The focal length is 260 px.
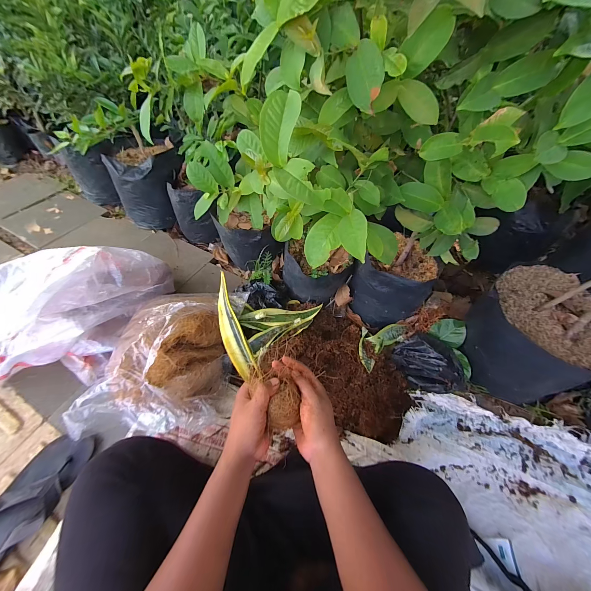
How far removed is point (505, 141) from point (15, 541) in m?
1.039

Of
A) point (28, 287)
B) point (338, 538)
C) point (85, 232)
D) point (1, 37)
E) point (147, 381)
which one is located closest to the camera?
point (338, 538)

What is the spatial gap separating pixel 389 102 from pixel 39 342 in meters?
0.856

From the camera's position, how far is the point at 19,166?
1.368m

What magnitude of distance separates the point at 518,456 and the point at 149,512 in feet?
2.435

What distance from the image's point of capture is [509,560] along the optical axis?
0.494 m

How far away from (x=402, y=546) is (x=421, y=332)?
444 mm

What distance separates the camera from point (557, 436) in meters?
0.615

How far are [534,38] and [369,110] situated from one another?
8.67 inches

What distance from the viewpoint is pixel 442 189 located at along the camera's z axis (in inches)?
17.95

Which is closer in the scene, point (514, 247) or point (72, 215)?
point (514, 247)

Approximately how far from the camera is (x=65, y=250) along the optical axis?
67.7 centimetres

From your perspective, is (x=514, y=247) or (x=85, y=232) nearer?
(x=514, y=247)

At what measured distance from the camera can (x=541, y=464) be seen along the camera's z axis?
582 millimetres

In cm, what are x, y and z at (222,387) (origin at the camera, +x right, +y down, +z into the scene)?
(-17.8, 22.2, 62.8)

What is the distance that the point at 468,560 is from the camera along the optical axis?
1.208 ft

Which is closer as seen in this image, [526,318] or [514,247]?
[526,318]

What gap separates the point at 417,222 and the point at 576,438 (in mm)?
646

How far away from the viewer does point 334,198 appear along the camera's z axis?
34.2 cm

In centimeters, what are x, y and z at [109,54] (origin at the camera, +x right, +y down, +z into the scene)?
(-58.1, -75.3, 81.0)

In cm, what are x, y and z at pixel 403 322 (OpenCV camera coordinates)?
(31.6, 7.8, 75.7)

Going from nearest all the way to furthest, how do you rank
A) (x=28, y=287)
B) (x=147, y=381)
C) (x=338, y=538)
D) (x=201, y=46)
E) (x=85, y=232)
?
(x=338, y=538)
(x=201, y=46)
(x=147, y=381)
(x=28, y=287)
(x=85, y=232)

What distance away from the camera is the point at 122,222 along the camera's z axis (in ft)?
3.698
